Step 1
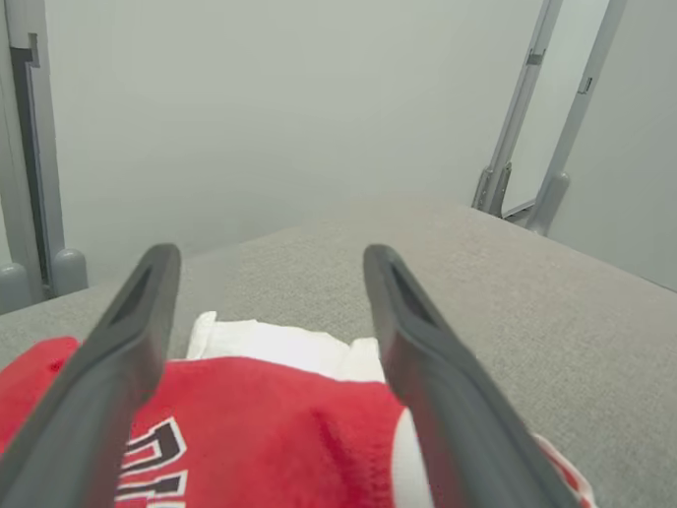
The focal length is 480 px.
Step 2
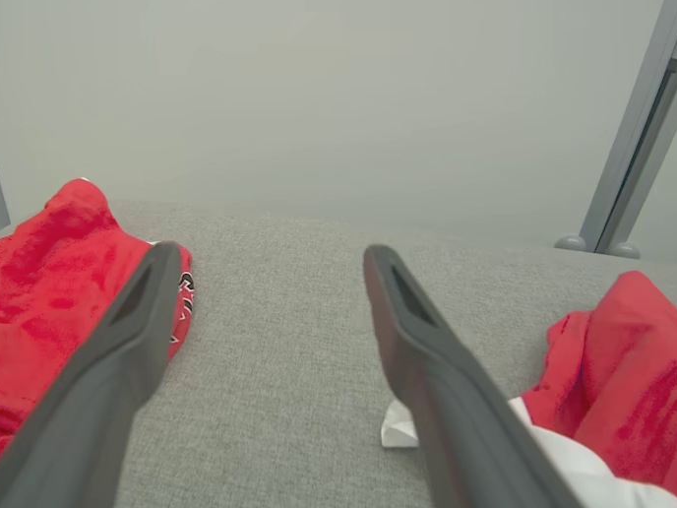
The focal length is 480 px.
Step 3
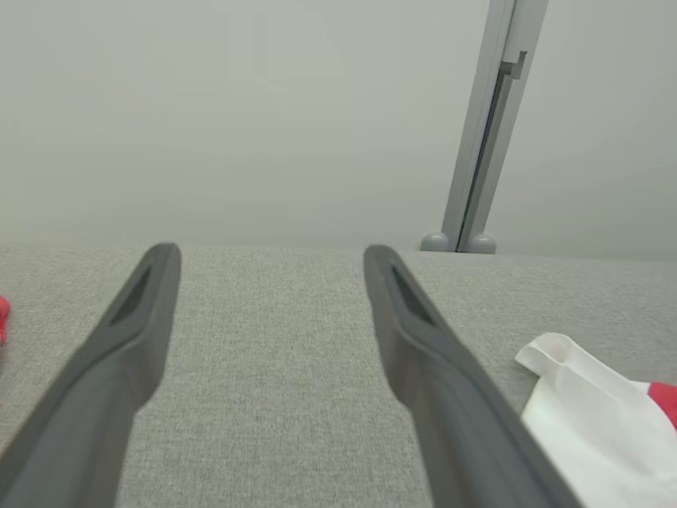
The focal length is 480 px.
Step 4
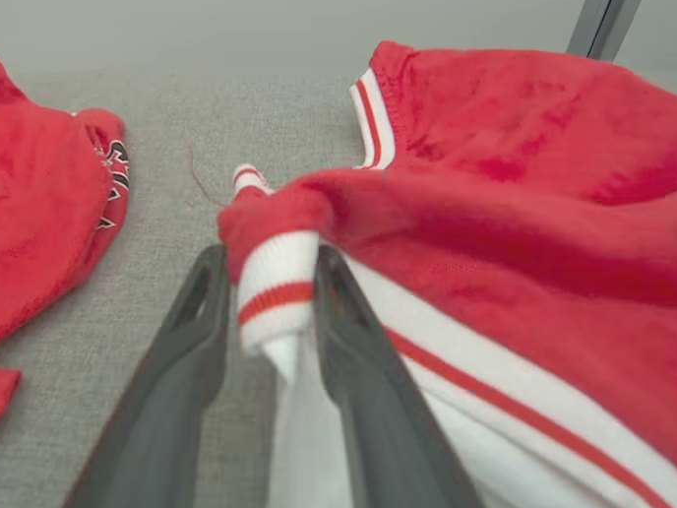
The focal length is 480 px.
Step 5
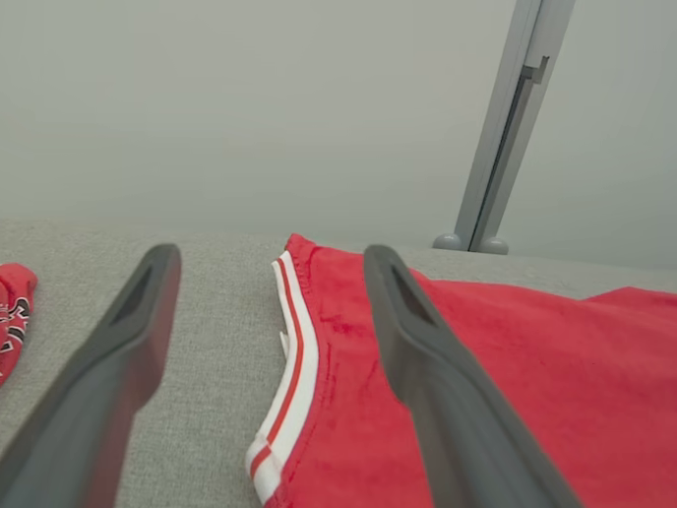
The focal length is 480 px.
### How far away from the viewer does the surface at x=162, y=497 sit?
about 7.7 inches

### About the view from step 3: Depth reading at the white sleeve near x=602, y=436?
about 9.2 inches

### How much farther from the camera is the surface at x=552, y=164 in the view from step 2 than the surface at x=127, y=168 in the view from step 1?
3.9 inches

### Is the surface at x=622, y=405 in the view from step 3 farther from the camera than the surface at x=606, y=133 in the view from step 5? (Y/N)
N

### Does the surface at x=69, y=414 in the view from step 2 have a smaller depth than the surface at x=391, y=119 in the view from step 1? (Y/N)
Y

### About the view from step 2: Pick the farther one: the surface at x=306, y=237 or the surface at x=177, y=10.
the surface at x=177, y=10

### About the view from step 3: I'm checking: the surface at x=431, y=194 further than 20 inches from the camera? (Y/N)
Y

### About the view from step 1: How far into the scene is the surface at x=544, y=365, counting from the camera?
about 14.0 inches

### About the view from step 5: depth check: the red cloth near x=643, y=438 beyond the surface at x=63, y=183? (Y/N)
N

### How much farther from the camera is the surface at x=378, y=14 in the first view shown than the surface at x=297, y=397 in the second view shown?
18.3 inches

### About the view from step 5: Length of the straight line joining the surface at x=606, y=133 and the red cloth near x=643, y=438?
about 21.2 inches

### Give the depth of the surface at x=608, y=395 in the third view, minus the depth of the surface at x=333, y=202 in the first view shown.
-23.6 inches

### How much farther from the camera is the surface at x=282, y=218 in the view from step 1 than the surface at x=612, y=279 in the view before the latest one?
24.6 inches

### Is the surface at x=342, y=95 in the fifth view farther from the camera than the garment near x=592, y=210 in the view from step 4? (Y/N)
Y

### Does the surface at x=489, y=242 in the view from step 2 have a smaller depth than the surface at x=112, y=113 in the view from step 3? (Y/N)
Y

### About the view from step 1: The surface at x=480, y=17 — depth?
about 33.9 inches

